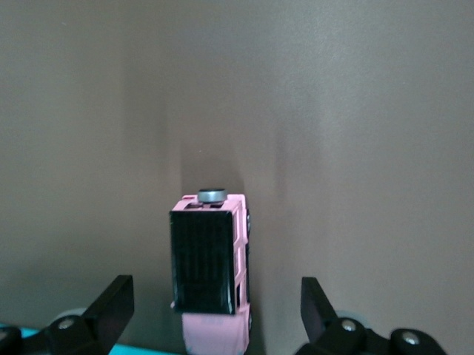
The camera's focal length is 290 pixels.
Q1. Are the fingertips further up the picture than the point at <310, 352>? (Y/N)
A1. Y

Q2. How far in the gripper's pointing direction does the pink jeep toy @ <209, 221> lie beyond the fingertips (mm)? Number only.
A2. 7

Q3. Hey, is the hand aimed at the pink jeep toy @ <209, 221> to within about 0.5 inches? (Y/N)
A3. N

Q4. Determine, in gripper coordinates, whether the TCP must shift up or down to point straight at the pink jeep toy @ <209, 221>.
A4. up

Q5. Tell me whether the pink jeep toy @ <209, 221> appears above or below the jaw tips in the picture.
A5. above

